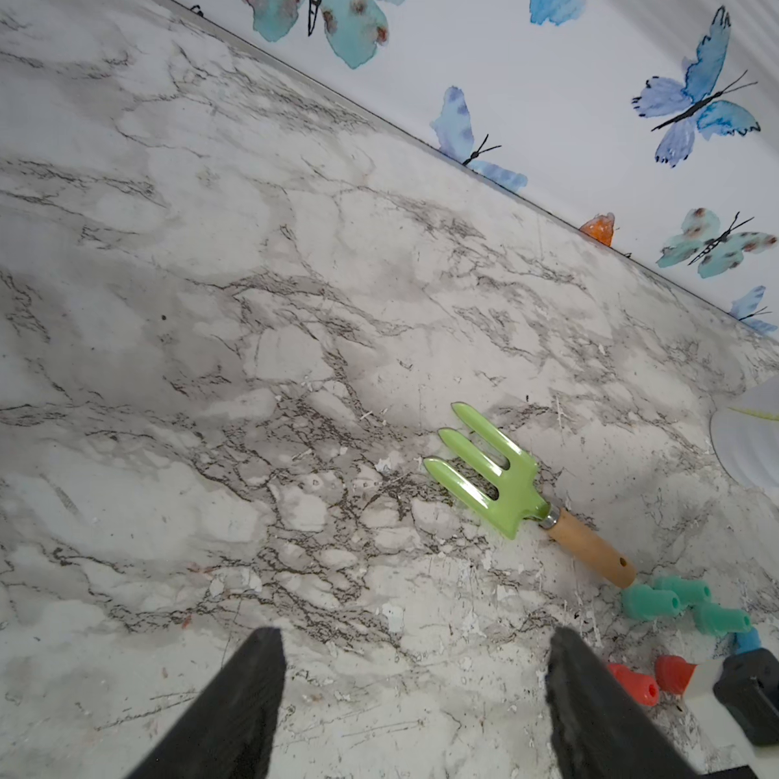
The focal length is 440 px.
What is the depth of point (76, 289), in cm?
24.7
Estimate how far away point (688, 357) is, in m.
0.558
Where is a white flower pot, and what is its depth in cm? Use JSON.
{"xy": [770, 452], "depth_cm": 46.1}
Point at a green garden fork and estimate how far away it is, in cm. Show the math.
Position in the image: (519, 504)
Edge pixels: (438, 431), (628, 585)
Size in pixels = sqrt((628 - 438)**2 + (585 - 431)**2) = 245 px
True size ~ 18.9 cm
Distance = focal length * true size / size in pixels = 440 * 18.9 / 245 = 33.9 cm
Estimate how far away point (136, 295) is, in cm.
26.2
